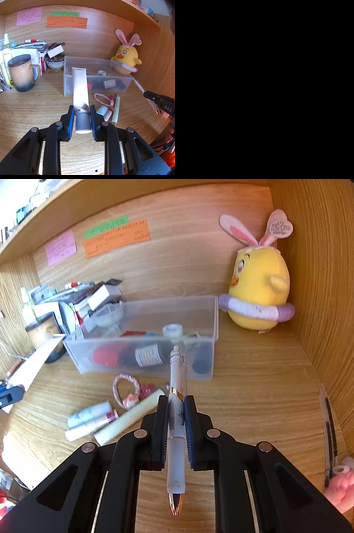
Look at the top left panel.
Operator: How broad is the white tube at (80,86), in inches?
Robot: approx. 0.9 in
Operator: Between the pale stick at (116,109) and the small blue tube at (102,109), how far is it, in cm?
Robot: approx. 4.5 cm
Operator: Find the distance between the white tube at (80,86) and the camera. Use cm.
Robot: approx. 14.3 cm
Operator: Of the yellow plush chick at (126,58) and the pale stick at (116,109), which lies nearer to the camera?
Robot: the pale stick
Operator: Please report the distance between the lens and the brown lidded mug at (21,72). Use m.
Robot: approx. 0.202 m
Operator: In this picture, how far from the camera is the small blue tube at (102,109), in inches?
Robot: approx. 8.8 in
